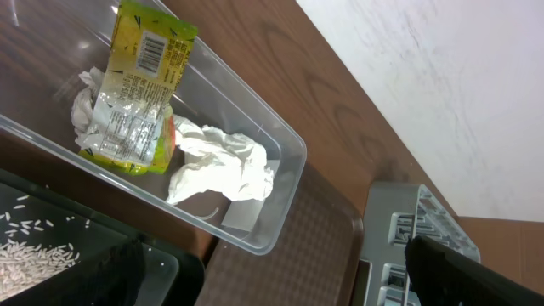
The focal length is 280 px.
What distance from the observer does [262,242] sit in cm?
26.4

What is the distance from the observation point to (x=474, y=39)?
43.2 cm

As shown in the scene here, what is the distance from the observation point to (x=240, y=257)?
1.163 feet

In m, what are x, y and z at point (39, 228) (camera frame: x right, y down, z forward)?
(-0.192, 0.061, 0.224)

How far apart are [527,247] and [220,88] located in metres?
1.069

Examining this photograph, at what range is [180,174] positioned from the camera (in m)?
0.269

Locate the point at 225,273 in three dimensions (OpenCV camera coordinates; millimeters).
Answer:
(-59, 147, 338)

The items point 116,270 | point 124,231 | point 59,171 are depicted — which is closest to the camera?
point 116,270

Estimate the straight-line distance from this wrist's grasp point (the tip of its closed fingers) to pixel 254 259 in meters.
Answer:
0.297

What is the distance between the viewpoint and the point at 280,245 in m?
0.403

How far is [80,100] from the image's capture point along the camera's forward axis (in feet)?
0.703

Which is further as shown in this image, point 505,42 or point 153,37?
point 505,42

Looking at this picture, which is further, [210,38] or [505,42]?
[505,42]

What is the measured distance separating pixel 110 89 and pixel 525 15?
52.7 cm

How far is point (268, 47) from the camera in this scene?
0.422 m

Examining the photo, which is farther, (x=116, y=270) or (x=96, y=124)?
(x=96, y=124)

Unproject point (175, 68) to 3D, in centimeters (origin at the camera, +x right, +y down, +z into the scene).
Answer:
(-8.0, -6.9, 22.4)

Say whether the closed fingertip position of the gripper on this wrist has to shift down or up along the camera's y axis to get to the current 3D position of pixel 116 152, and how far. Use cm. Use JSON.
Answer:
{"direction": "up", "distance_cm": 3.4}

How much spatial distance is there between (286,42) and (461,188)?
0.731 m

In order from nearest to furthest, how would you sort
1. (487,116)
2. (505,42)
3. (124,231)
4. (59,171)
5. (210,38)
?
(59,171)
(124,231)
(210,38)
(505,42)
(487,116)

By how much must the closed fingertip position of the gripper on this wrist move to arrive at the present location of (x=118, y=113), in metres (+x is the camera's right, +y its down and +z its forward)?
(-0.119, -0.065, 0.116)

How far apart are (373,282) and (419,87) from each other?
15.24 inches

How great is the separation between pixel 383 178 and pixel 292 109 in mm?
323

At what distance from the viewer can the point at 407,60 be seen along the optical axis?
507mm

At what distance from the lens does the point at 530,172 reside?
668mm

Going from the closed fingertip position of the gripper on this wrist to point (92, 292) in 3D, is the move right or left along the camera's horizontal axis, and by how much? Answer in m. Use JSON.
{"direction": "left", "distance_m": 0.047}

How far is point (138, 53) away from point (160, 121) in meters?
0.054
